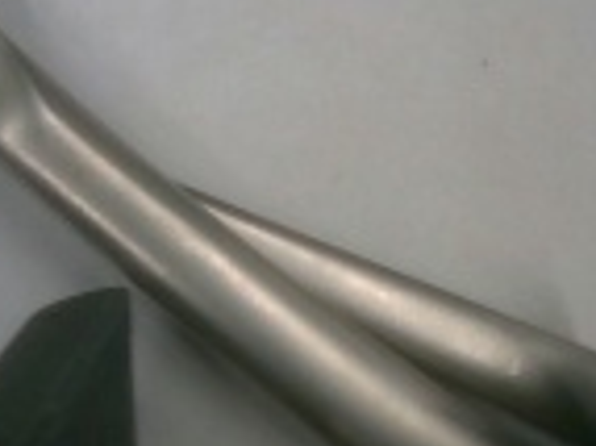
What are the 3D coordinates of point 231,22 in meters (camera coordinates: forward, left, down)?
(0.118, 0.009, -0.025)

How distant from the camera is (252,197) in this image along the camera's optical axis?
11.3 centimetres

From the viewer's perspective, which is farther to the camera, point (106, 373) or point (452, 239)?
point (452, 239)

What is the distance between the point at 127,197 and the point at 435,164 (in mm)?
39

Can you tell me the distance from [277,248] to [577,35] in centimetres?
4.9

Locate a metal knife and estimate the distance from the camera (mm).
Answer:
(31, 122), 108 mm

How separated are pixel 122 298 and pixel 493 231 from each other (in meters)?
0.048

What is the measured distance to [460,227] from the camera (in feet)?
0.375

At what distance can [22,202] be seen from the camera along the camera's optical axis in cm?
11.1

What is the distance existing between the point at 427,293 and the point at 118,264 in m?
0.038

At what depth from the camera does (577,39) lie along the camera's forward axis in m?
0.121

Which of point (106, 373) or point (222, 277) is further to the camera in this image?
point (222, 277)

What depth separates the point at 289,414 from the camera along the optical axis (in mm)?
108

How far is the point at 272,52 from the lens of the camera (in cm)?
11.8

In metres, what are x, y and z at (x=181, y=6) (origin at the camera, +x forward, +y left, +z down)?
(0.118, 0.015, -0.028)

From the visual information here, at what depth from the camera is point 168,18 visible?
11.8 cm

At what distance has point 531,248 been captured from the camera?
115mm
